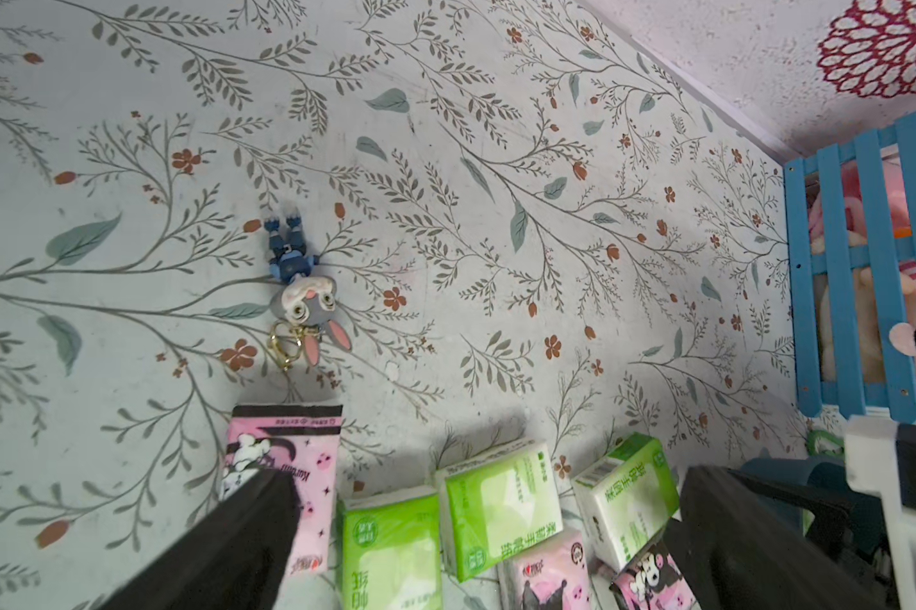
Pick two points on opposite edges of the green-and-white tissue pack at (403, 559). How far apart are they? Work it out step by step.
Physical size ≈ 5.0 cm
Edge pixels: (342, 561), (439, 559)
Apparent size = sqrt((439 - 342)^2 + (561 - 559)^2) = 97 px
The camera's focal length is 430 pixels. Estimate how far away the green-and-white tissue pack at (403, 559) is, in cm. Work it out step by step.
Depth = focal length * physical size / apparent size = 430 * 5.0 / 97 = 22.2 cm
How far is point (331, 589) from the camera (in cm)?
22.1
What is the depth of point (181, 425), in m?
0.215
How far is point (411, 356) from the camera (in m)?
0.283
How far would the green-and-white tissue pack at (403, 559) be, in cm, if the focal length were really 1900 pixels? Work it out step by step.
Depth = focal length * physical size / apparent size = 1900 * 5.0 / 97 = 97.9 cm
